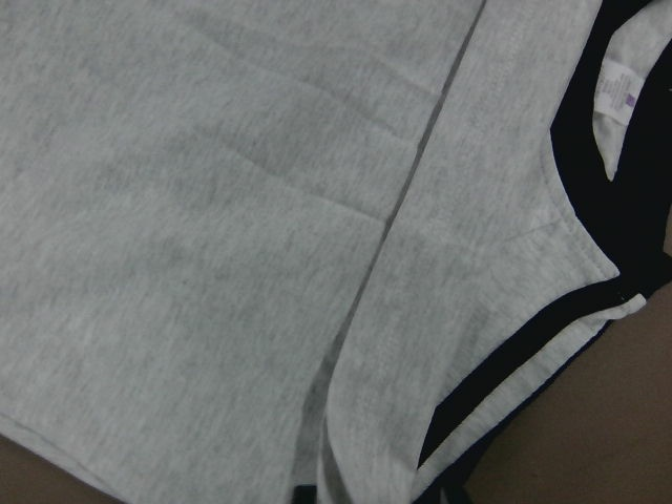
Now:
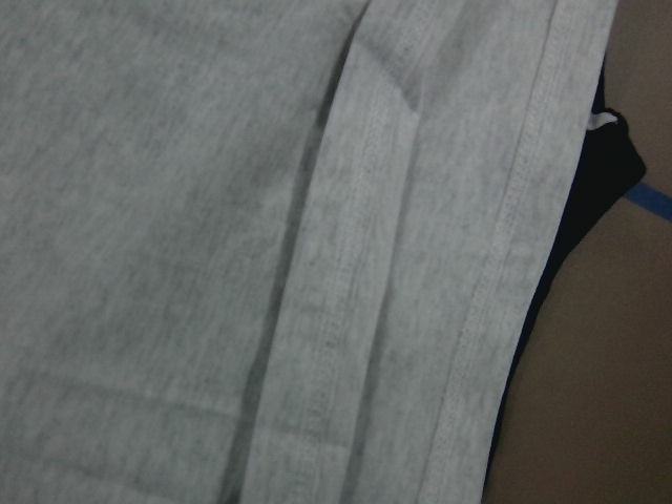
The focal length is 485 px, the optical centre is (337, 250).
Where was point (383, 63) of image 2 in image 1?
out of view
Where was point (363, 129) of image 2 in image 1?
out of view
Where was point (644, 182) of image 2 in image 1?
out of view
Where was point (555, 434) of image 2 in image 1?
out of view
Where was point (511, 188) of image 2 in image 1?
out of view
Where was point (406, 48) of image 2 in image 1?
out of view
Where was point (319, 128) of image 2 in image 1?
out of view
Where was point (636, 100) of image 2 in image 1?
out of view
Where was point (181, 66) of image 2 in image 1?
out of view
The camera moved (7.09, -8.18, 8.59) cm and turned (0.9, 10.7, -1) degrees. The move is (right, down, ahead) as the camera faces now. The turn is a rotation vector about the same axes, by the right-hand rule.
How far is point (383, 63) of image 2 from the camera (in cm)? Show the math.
Match in image 1: out of view, so can't triangulate
Depth ≈ 16.5 cm
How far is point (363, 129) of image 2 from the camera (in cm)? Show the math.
Match in image 1: out of view, so can't triangulate
Depth ≈ 16.0 cm
